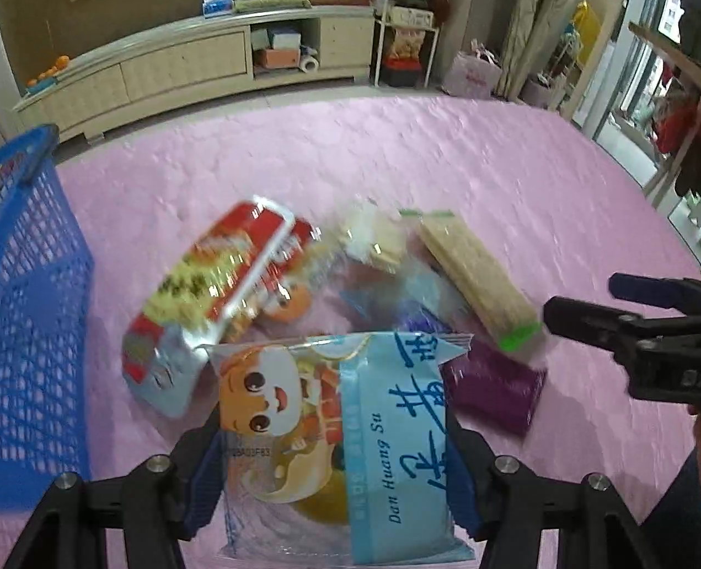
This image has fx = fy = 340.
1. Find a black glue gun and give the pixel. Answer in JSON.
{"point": null}
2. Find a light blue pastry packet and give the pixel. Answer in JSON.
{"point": [341, 445]}
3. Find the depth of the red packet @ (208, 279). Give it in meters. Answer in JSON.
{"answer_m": 0.175}
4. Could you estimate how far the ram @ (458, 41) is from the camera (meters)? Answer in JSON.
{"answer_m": null}
